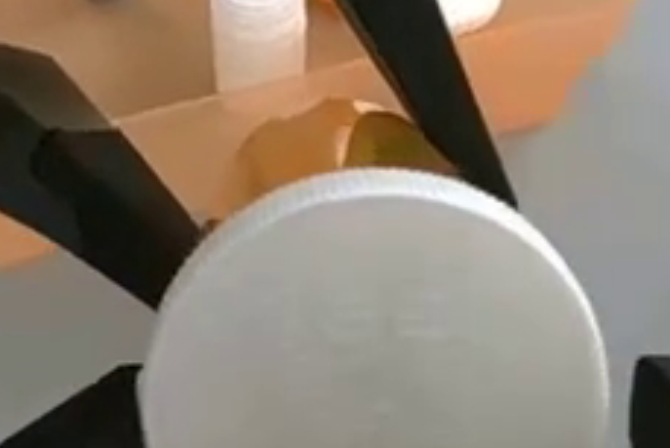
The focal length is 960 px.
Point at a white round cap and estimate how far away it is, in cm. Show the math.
Location: (373, 387)
Edges: (148, 435), (601, 344)
Size in the image = √((601 − 148)² + (435 − 344)²) = 462 px
Physical size ≈ 4.4 cm
Distance = focal length × physical size / size in the image = 960 × 4.4 / 462 = 9.1 cm
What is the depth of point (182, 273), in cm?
9.3
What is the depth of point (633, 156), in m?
0.35
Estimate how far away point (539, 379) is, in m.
0.09
